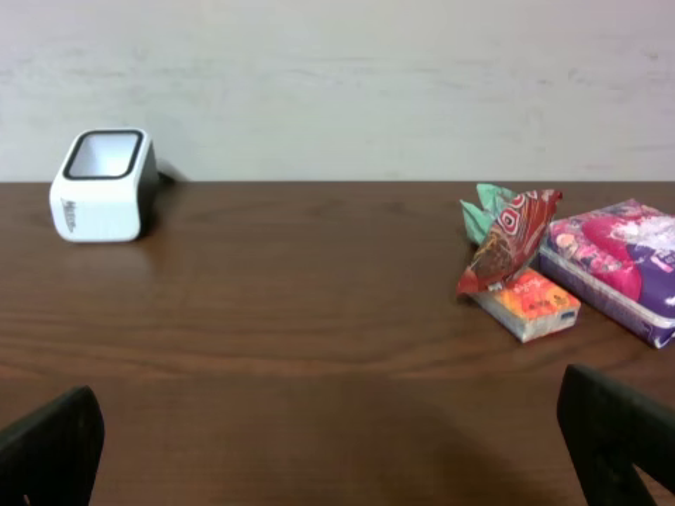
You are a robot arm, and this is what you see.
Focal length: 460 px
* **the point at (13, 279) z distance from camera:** 40.9 cm
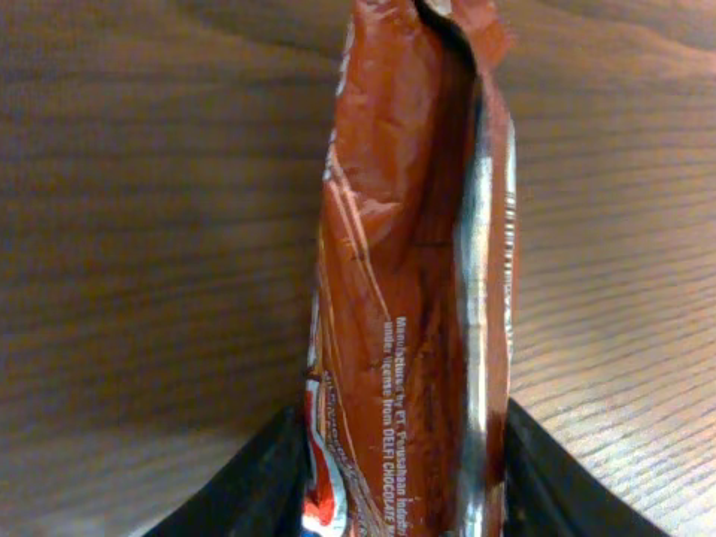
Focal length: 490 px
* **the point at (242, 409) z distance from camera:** 9.5 cm
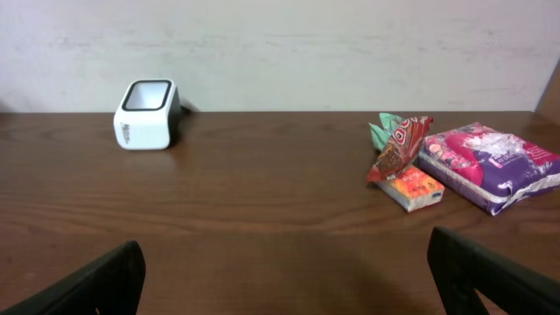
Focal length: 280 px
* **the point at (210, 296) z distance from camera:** 25.8 cm
